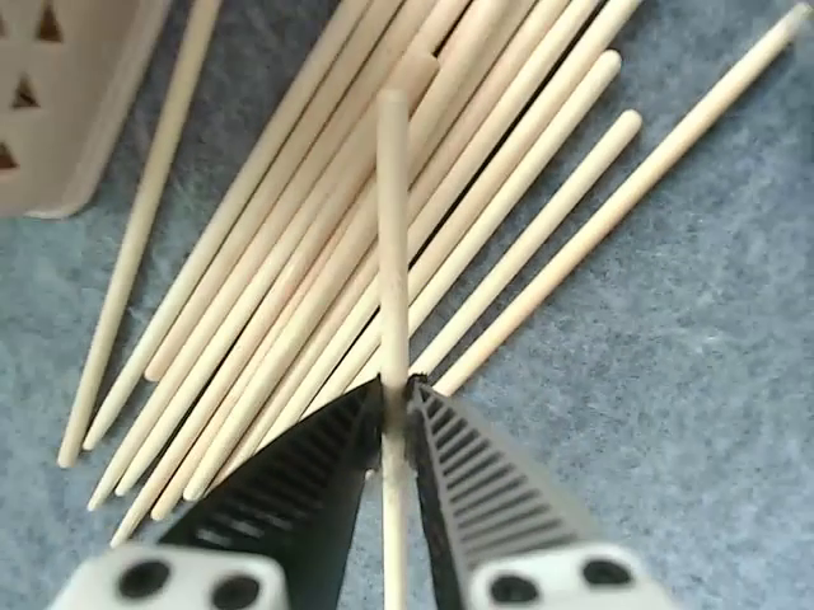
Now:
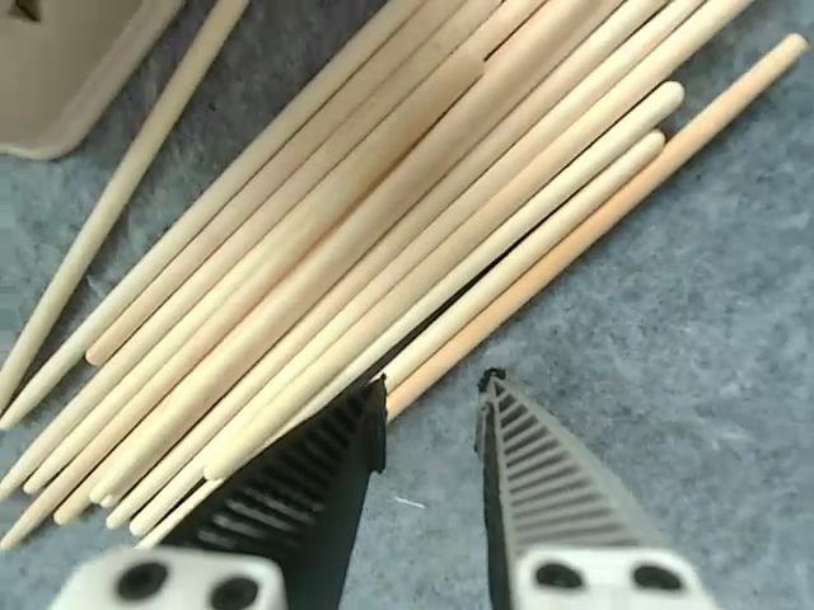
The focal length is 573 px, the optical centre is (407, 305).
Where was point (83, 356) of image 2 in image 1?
[142, 375]
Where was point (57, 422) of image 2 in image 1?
[133, 434]
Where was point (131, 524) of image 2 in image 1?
hidden
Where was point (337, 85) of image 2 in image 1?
[305, 102]
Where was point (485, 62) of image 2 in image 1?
[431, 55]
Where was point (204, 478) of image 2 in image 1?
hidden
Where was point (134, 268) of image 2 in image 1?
[166, 294]
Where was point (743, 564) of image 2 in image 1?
[744, 446]
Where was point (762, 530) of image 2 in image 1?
[754, 415]
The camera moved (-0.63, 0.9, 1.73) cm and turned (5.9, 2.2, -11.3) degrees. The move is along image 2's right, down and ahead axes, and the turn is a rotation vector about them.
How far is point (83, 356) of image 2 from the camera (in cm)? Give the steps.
Match in image 1: (142, 375)
Lens distortion: small
Corrected for the turn = (142, 375) rotated by (-5.9, -2.2, 11.3) degrees = (96, 380)
Parallax in y = 380 − 356 = 24 px
Pixels from centre = 380 − 305 = 75 px
Depth = (focal length × move down − pixels from centre × move ahead) / parallax = (573 × 0.9 − 75 × 1.73) / 24 = (515.7 − 129.75) / 24 = 385.95 / 24 = 16.1 cm
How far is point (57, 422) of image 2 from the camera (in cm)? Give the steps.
Match in image 1: (133, 434)
Lens distortion: small
Corrected for the turn = (133, 434) rotated by (-5.9, -2.2, 11.3) degrees = (71, 439)
Parallax in y = 439 − 422 = 17 px
Pixels from centre = 439 − 305 = 134 px
Depth = (focal length × move down − pixels from centre × move ahead) / parallax = (573 × 0.9 − 134 × 1.73) / 17 = (515.7 − 231.82) / 17 = 283.88 / 17 = 16.7 cm
